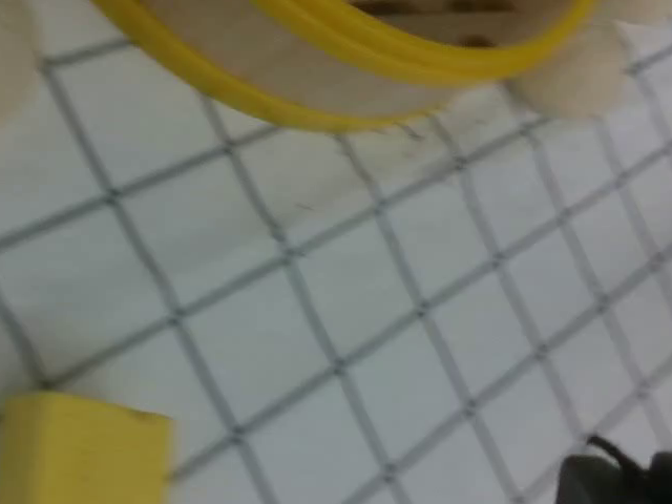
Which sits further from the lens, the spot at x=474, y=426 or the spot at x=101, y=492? the spot at x=474, y=426
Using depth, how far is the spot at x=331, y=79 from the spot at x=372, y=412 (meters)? ~0.112 m
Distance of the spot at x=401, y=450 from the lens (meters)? ~0.324 m
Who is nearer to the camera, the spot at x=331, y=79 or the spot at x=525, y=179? the spot at x=331, y=79
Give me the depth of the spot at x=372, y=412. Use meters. ~0.320 m
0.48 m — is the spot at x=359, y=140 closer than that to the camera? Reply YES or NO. YES
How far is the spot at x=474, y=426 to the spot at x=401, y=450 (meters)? ~0.036 m
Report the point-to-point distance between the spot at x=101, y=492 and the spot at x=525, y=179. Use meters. ~0.239 m
